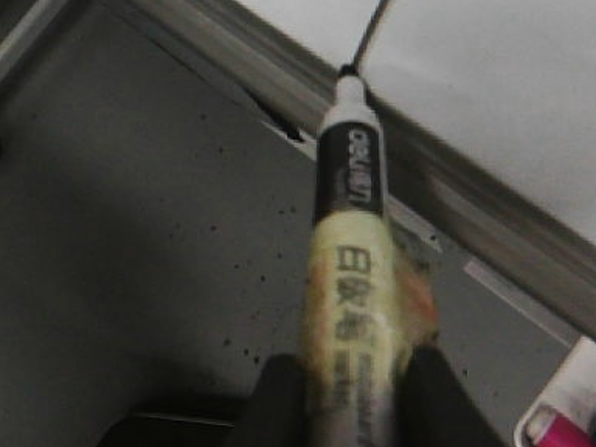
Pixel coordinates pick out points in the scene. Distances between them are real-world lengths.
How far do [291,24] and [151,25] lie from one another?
49 mm

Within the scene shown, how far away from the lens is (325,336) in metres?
0.116

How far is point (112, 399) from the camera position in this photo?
3.607ft

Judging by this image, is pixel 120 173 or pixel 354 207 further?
pixel 120 173

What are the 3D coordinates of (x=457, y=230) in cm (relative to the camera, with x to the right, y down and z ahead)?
(3.8, 0.2, 17.9)

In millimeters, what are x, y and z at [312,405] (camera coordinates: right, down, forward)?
(2, 25, 106)

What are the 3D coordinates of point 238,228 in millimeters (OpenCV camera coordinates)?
(-86, 8, 1107)

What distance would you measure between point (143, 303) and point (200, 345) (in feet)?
0.364

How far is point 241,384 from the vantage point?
1.049 meters

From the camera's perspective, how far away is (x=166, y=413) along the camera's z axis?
3.105 ft

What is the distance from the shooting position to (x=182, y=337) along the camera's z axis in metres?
1.090

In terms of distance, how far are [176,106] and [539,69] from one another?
106.7 cm

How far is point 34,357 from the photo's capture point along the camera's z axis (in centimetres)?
115.4

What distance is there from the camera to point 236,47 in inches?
7.90

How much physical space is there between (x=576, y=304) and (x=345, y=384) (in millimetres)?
80

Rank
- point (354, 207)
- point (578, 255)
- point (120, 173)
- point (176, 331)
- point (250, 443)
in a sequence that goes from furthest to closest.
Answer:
point (120, 173) > point (176, 331) > point (578, 255) > point (354, 207) > point (250, 443)

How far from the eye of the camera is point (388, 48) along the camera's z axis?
0.565ft

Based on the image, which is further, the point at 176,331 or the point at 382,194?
the point at 176,331

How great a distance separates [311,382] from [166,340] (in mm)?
1014

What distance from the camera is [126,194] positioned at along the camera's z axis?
1.170 m

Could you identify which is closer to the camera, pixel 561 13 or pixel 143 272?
pixel 561 13

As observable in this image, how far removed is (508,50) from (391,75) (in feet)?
0.102

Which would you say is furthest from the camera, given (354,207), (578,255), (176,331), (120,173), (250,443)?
(120,173)
